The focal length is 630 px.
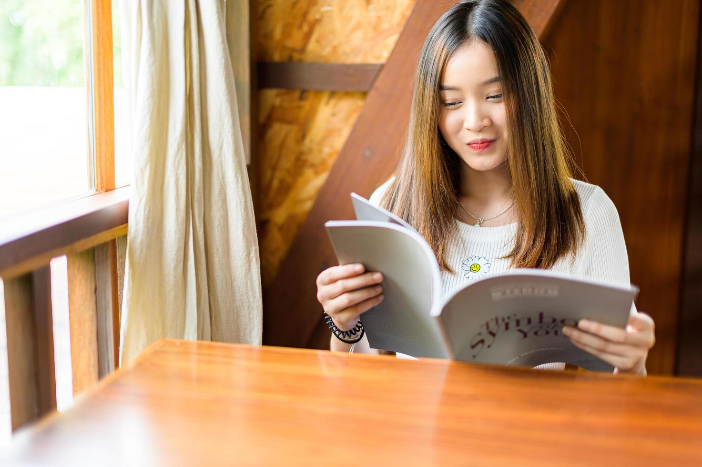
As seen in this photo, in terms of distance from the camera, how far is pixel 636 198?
248 centimetres

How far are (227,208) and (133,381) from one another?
92 centimetres

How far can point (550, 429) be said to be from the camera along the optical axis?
71 centimetres

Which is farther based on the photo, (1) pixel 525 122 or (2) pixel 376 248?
(1) pixel 525 122

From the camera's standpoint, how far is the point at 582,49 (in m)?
2.37

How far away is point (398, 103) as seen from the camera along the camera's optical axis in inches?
81.6

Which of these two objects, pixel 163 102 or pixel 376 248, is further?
pixel 163 102

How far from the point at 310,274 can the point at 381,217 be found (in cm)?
119

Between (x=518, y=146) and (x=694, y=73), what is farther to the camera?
(x=694, y=73)

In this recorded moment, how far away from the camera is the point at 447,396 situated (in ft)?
2.59

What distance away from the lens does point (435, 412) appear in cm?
75

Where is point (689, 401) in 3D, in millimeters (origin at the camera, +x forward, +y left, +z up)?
(777, -417, -207)

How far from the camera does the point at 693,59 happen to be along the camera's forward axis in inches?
93.4

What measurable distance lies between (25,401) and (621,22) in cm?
229

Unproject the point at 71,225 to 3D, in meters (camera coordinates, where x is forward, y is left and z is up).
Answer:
(1.26, 0.56, 0.02)

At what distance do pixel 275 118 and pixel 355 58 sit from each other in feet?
1.16

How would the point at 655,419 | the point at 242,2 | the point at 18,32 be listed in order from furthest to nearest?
the point at 242,2 → the point at 18,32 → the point at 655,419

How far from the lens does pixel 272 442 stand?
67 cm

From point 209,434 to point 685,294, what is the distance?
2.35 meters

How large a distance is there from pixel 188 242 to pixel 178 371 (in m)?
0.75

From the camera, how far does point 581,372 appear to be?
0.86m

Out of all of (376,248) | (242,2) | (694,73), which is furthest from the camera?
(694,73)

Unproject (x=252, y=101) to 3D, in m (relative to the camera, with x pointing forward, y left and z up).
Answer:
(2.15, 0.34, 0.45)
